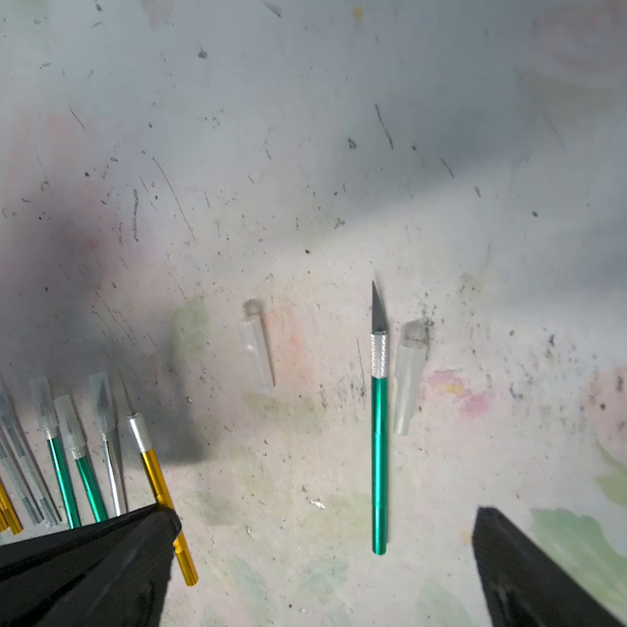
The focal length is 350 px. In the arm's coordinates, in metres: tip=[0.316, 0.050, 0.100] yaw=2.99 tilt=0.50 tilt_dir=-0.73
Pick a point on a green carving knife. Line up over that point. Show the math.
Green carving knife: at (378, 434)
Where the gripper would land: (390, 401)
Error right in the image ≈ -0.005 m
Error up in the image ≈ -0.018 m
Image right, in the arm's axes = (cos(yaw), sin(yaw)) = (cos(2.99), sin(2.99)) = (-0.989, 0.151)
Image up, in the arm's axes = (-sin(yaw), cos(yaw)) = (-0.151, -0.989)
Move = error right * image right + error up * image up = -0.005 * (-0.989, 0.151) + (-0.018) * (-0.151, -0.989) = (0.008, 0.017) m
New position = tip + move = (0.316, 0.050) + (0.008, 0.017) = (0.324, 0.067) m
Distance to move = sqrt(0.008^2 + 0.017^2) = 0.019 m
Lined up to begin with (within 0.02 m)? 0.019 < 0.02, so yes
